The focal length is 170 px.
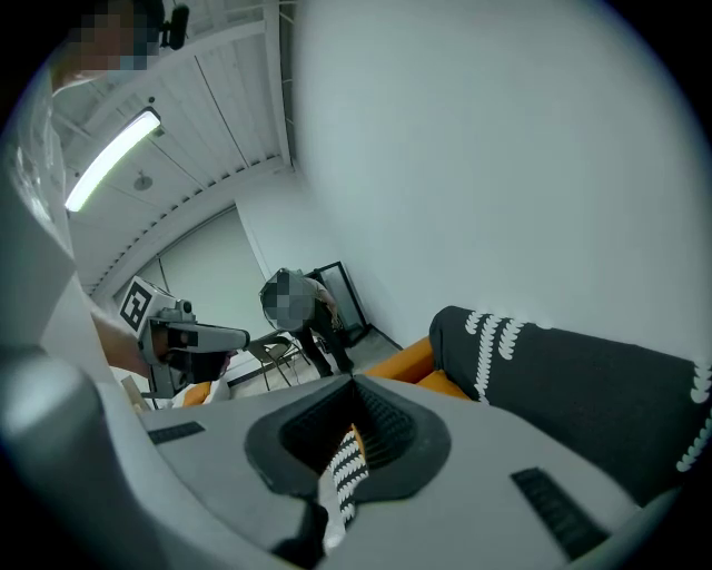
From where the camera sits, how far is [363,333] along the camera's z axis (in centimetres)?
206.0

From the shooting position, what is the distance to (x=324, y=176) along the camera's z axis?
1.35 m

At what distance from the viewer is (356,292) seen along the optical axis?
203.2 centimetres

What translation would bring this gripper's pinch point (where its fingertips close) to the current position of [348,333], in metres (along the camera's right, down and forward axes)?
(-0.100, 0.539, 1.946)

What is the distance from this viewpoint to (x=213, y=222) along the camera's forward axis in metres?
2.00

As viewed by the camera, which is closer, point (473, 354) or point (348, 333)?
point (473, 354)

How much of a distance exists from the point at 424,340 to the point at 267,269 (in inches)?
84.54

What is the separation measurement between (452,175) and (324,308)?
124.0 centimetres

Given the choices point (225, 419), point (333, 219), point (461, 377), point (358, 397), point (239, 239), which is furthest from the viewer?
point (239, 239)

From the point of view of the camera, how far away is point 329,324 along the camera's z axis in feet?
4.64

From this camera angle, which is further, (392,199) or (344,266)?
(344,266)

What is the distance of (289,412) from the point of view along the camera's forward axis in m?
0.06

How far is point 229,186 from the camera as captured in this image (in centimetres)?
192.4

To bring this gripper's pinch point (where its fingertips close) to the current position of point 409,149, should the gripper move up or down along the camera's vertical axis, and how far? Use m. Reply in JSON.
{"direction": "up", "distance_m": 0.507}

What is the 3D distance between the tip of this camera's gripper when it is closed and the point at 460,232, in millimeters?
508

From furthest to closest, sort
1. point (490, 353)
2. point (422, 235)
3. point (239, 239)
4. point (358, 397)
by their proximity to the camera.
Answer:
point (239, 239)
point (422, 235)
point (490, 353)
point (358, 397)

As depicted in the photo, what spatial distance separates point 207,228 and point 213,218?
0.17m

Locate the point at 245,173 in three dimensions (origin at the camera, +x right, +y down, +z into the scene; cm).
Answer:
(-167.3, -168.8, 196.1)

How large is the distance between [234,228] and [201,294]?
109.3 centimetres

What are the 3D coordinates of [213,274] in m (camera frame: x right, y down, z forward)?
(-2.110, -0.170, 2.018)

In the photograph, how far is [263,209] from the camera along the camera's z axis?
2.08 meters

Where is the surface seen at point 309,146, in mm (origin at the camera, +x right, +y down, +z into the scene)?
(-467, -1375, 1345)

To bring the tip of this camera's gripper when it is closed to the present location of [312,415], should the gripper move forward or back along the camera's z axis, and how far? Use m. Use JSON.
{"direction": "back", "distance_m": 0.039}

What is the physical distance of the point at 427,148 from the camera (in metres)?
0.40

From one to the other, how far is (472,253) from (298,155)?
8.073ft

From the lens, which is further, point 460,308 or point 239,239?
point 239,239

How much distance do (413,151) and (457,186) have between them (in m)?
0.20
